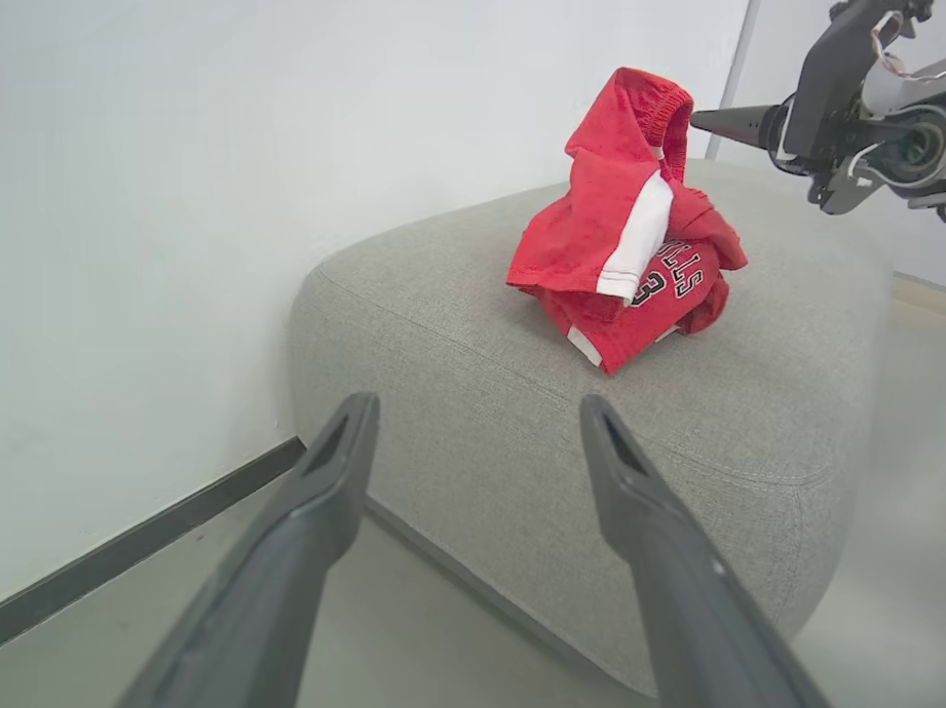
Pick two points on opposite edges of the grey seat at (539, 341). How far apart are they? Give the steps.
Real span ≈ 50.8 cm
Opposite edges: (362, 242), (851, 516)
Span in the image = √((851 - 362)² + (516 - 242)²) = 561 px
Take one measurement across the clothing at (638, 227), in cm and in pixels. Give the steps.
Real span ≈ 13.4 cm
Opposite edges: (568, 193), (725, 269)
Span in the image = √((725 - 568)² + (269 - 193)²) = 174 px
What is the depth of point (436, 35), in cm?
60.5
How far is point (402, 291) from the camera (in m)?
0.474
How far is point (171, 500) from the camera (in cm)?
58.9
